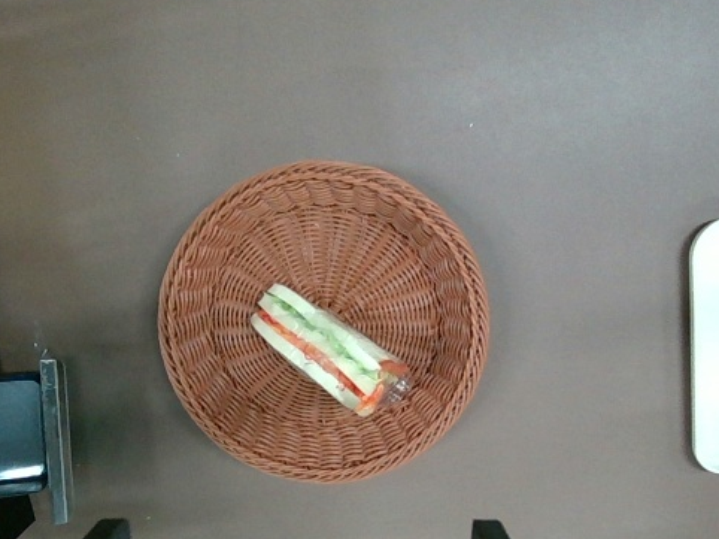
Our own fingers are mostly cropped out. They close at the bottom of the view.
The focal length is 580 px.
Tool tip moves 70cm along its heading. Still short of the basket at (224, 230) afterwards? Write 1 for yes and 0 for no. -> 0
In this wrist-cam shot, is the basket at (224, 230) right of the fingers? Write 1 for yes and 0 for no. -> 0
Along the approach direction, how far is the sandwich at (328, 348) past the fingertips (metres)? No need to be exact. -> 0.32m
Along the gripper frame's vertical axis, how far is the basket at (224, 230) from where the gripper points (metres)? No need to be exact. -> 0.09m up
